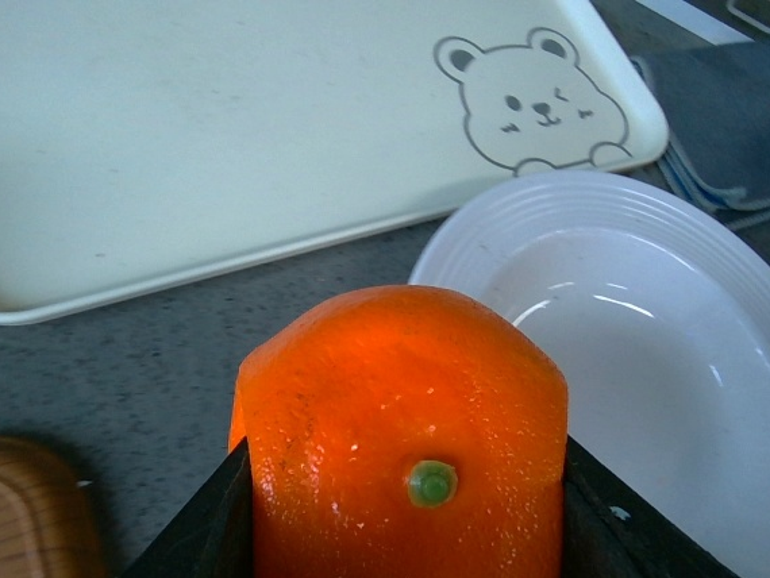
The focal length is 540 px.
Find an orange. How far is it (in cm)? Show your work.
Position in the image: (400, 415)
Endpoints: (251, 466), (562, 466)
Size in pixels = 562 − 251 = 311 px
True size ≈ 4.9 cm
Distance from the camera = focal length × true size ÷ size in pixels = 540 × 4.9 ÷ 311 = 8.5 cm
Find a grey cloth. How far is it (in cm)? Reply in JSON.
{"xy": [719, 95], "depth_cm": 35.4}
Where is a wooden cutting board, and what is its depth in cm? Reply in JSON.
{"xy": [10, 557], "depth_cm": 16.4}
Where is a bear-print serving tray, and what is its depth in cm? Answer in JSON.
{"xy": [118, 151], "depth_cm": 23.7}
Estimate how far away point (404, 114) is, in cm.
28.7
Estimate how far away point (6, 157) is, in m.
0.22
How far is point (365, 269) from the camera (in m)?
0.25
